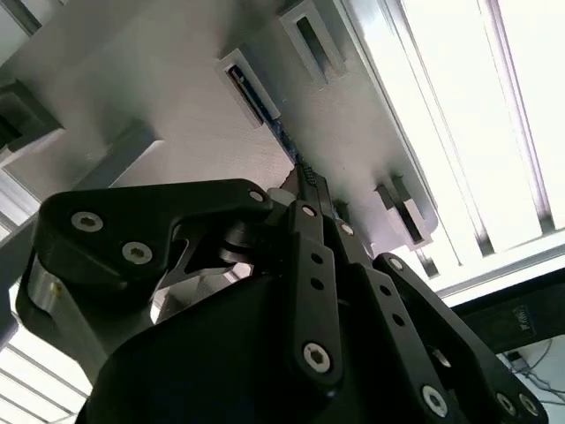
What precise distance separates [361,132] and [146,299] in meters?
0.152

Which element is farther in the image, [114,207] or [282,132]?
[282,132]

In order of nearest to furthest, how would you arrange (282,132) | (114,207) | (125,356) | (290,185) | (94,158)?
(125,356)
(114,207)
(290,185)
(282,132)
(94,158)

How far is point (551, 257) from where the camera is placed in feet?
0.792

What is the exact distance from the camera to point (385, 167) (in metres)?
0.204

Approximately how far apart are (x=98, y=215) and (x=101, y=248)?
1.1 centimetres

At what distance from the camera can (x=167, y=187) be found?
0.100m

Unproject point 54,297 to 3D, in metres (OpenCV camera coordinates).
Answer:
(-0.051, 0.020, 0.078)

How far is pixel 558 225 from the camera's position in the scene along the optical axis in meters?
0.227

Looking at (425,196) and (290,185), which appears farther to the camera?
(425,196)

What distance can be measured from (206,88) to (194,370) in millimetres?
155

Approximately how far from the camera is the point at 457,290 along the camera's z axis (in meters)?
0.262

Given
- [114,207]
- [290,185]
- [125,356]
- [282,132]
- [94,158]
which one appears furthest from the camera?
[94,158]

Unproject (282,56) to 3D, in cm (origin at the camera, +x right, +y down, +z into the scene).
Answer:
(0.1, -7.6, 17.4)

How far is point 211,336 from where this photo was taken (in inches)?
2.66

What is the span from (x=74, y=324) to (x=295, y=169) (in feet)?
0.366

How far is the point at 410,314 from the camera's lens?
10.9 cm

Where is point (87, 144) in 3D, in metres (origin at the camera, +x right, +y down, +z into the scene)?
(-0.113, -0.038, 0.202)

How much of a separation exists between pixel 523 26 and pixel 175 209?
0.187 metres

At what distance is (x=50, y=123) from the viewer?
0.191 meters

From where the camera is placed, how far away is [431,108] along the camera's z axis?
0.190 m

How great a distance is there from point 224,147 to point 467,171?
0.477 feet
